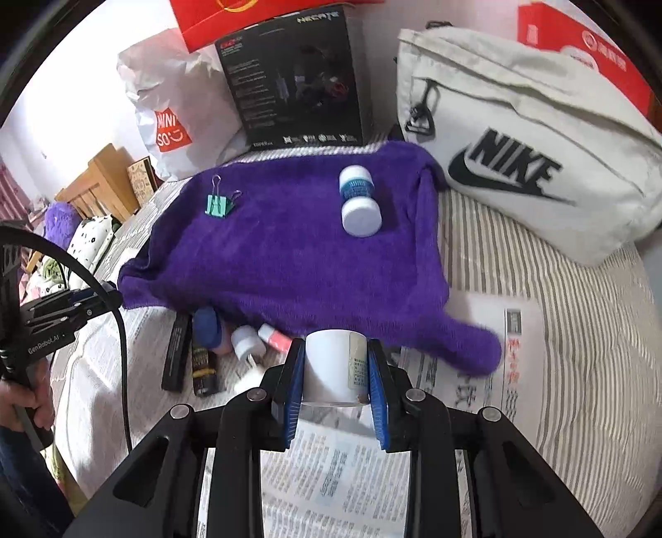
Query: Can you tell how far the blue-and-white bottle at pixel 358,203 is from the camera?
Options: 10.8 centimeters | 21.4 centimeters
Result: 21.4 centimeters
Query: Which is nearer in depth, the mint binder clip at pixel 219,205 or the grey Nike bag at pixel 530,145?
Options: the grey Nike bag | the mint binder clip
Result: the grey Nike bag
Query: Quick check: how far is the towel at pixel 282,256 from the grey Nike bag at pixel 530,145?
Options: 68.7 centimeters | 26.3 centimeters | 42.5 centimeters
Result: 26.3 centimeters
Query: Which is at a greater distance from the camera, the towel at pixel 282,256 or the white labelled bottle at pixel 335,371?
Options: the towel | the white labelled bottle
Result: the towel
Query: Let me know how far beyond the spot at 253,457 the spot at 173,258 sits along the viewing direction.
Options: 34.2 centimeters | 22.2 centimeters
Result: 22.2 centimeters
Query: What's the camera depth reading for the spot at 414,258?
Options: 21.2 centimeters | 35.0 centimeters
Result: 21.2 centimeters
